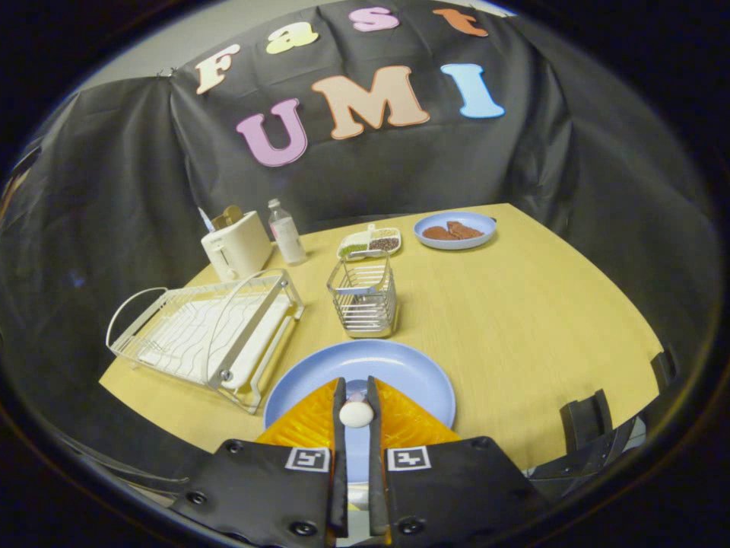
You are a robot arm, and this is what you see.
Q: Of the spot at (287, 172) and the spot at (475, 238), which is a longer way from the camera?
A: The spot at (287, 172).
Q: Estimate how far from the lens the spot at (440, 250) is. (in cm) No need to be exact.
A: 52cm.
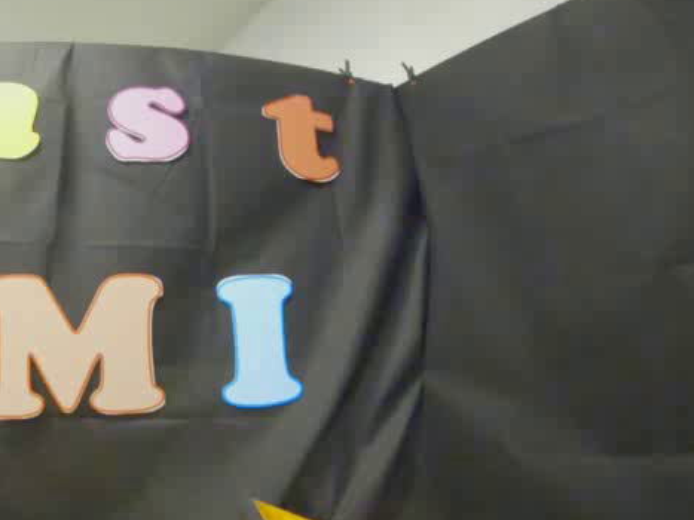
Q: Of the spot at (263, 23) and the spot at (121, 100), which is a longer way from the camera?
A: The spot at (263, 23).
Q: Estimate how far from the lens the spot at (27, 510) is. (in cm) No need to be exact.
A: 63cm.
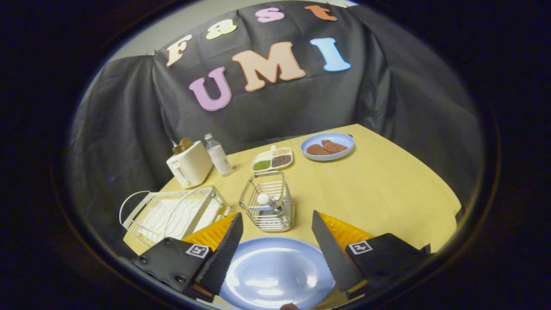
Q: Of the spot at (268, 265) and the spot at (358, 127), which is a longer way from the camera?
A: The spot at (358, 127).
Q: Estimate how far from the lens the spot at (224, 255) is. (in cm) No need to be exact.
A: 7cm.
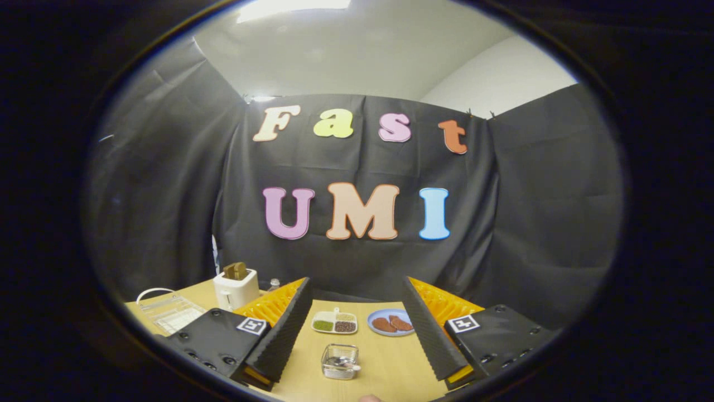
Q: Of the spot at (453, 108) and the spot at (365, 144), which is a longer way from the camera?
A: The spot at (453, 108).
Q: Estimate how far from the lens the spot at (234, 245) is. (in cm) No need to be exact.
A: 86cm.
